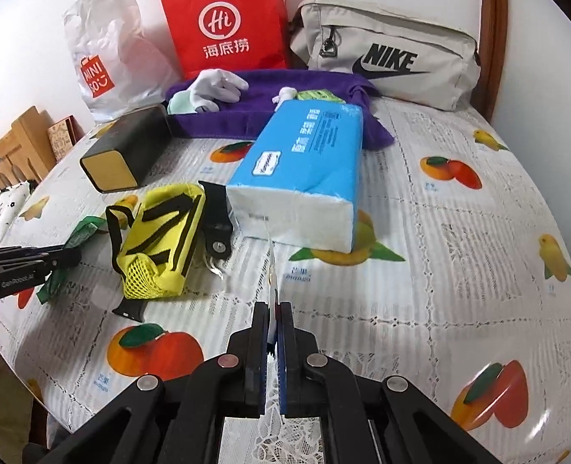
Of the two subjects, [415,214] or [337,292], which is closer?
[337,292]

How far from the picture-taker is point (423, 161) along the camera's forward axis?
0.870 feet

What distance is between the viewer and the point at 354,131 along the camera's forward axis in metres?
0.204

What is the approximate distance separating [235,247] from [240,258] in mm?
12

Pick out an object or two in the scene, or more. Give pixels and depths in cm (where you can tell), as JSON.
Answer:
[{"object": "yellow pouch", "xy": [160, 235], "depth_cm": 19.1}, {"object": "blue tissue pack", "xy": [308, 168], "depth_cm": 17.1}, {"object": "fruit-print packet", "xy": [273, 277]}]

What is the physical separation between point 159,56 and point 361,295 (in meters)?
0.590

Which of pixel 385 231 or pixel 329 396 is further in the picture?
pixel 385 231

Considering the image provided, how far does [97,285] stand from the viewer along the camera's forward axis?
188 mm

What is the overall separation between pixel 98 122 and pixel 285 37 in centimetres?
49.8

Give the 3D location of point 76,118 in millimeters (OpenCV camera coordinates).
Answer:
(-742, -426, 634)

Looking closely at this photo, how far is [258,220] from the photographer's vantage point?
191 mm

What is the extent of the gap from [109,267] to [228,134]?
0.724 feet

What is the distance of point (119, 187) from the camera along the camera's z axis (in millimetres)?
277

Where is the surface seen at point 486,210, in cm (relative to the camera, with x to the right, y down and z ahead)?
(21.4, -2.6, 21.2)

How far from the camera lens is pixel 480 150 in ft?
0.939

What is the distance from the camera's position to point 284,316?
10.1cm

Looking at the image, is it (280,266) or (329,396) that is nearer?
(329,396)

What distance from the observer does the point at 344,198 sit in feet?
0.514
